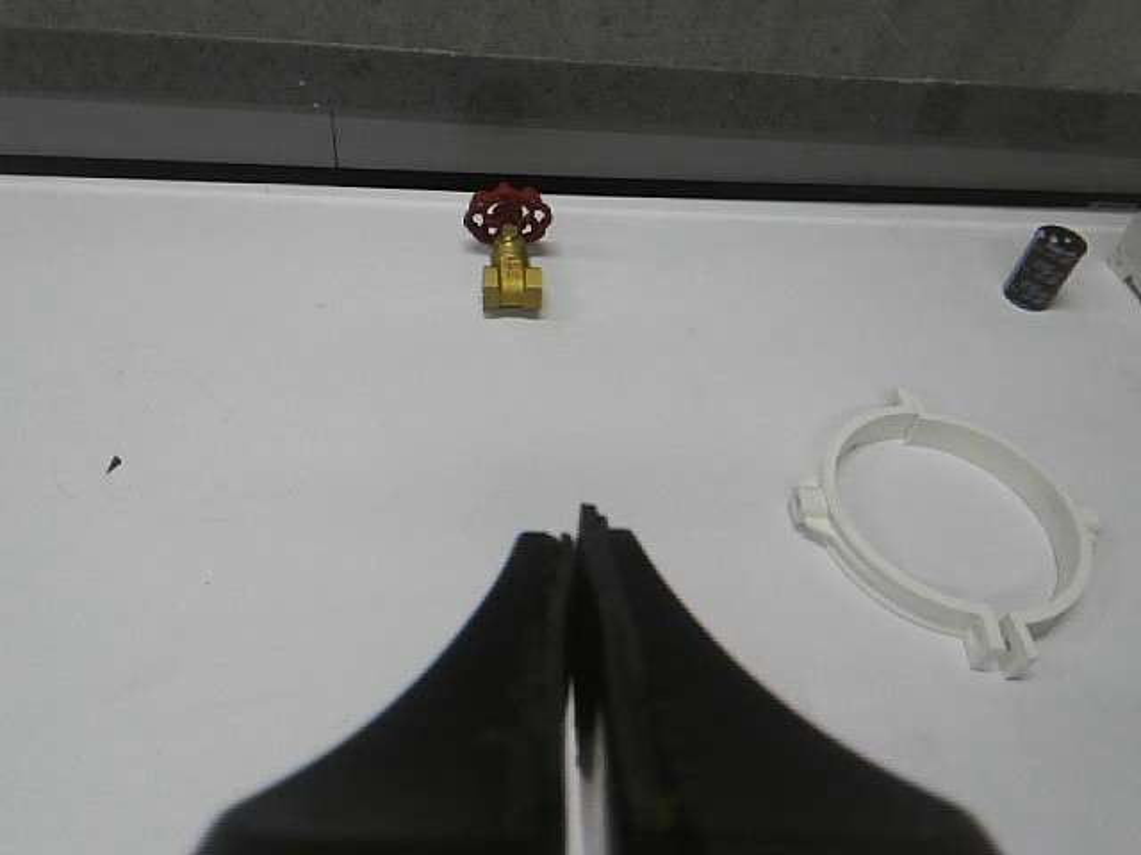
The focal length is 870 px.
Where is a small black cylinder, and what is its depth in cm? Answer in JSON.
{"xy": [1056, 250], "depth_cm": 51.8}
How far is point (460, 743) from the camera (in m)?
0.07
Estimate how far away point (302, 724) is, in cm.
33.2
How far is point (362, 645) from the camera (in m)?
0.36
